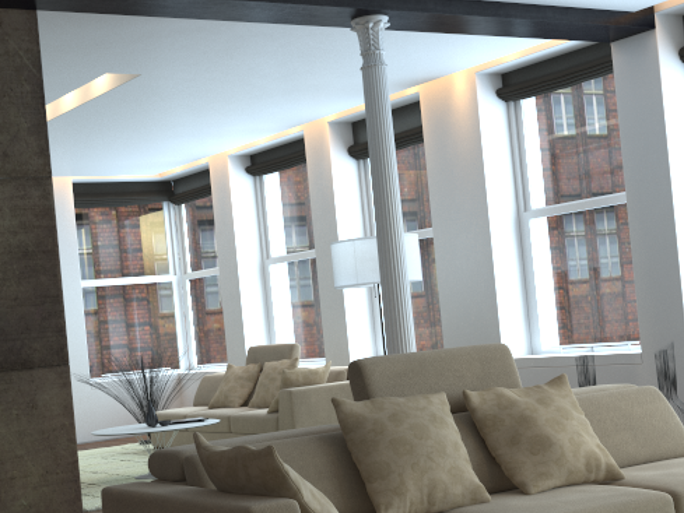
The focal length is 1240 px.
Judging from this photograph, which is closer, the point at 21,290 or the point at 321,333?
the point at 21,290

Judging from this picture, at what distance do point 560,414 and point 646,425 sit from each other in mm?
635

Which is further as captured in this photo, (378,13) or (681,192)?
(681,192)

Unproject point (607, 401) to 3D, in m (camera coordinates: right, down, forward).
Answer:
(1.11, 0.61, 5.32)

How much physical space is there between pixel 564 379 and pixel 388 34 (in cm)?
401

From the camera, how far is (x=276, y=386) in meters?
11.0

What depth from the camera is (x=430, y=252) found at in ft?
37.2

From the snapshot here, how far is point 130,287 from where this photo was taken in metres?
14.6

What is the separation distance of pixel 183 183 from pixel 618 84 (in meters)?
6.83

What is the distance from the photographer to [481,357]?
506 centimetres

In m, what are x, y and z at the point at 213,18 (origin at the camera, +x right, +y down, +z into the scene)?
(-0.74, -1.36, 7.16)

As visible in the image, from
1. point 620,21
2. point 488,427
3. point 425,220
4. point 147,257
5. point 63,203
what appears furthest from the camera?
point 147,257

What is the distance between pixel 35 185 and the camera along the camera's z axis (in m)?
6.46

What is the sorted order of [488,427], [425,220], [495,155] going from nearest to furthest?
[488,427] < [495,155] < [425,220]

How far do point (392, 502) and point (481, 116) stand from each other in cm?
638

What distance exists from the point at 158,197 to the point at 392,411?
10.6 metres

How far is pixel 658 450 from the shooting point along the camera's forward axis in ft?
17.4

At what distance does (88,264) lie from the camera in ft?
47.1

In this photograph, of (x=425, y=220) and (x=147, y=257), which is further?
(x=147, y=257)

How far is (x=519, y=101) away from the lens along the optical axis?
1041cm

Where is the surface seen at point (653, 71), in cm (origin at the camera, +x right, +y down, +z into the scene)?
(213, -126, 887)

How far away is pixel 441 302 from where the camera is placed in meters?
10.7

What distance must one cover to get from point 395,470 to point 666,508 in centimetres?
99
